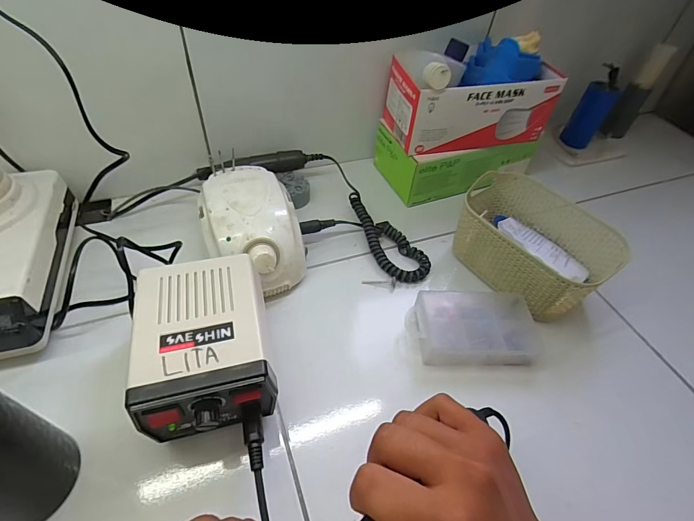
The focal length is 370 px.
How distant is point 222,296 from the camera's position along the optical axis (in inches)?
12.28

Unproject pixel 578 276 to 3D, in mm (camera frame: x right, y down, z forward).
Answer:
(258, 18, 416)

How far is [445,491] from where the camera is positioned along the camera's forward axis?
0.179 metres

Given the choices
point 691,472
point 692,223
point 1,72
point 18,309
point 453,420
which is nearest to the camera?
point 453,420

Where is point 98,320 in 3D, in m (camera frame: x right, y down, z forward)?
(-0.261, 0.063, 0.392)

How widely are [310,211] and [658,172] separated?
624 millimetres

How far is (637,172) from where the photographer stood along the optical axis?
2.308ft

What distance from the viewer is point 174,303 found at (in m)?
0.304

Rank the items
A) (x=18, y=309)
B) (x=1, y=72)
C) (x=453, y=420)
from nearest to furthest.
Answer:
(x=453, y=420), (x=18, y=309), (x=1, y=72)

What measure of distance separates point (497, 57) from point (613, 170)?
1.530 ft

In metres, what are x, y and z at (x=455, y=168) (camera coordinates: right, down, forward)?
(0.148, -0.125, 0.510)

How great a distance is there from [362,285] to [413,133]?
0.648 ft

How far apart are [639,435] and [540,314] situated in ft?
0.686

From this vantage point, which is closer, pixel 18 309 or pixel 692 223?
pixel 18 309

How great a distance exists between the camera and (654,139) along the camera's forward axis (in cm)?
69.6

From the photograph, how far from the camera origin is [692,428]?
39.0 cm

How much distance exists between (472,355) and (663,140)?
619mm

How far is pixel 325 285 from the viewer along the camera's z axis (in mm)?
433

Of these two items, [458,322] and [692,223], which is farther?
[692,223]

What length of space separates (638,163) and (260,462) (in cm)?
81.6

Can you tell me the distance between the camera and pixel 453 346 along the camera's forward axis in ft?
1.212

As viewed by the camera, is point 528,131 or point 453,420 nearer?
point 453,420

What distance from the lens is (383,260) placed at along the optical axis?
0.452m
